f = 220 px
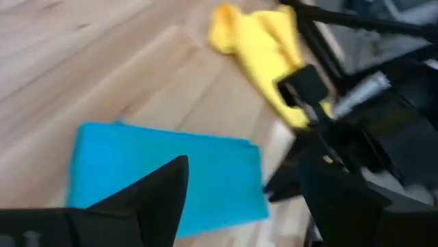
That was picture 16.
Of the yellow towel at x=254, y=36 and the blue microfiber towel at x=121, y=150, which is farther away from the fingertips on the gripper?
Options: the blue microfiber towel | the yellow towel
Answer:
the yellow towel
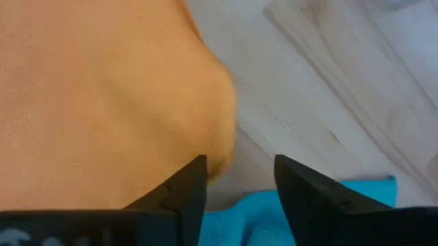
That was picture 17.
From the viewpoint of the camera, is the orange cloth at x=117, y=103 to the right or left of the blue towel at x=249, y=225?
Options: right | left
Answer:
left
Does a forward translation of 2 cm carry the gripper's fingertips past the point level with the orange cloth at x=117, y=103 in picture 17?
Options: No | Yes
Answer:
No
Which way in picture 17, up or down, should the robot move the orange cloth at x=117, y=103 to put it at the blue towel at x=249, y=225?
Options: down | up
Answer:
down
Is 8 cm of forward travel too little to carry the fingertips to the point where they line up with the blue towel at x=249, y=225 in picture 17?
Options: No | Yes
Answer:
No
